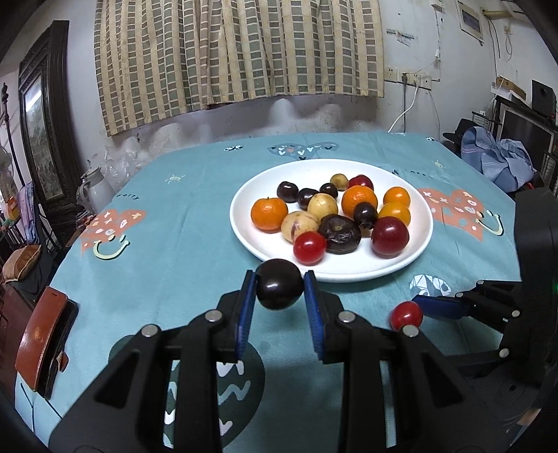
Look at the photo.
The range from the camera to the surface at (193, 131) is 981 millimetres.
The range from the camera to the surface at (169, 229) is 279 millimetres.
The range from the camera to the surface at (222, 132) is 1002 millimetres.
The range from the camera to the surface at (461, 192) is 285 millimetres.
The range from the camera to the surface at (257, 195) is 305 millimetres.
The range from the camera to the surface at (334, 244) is 211 millimetres.
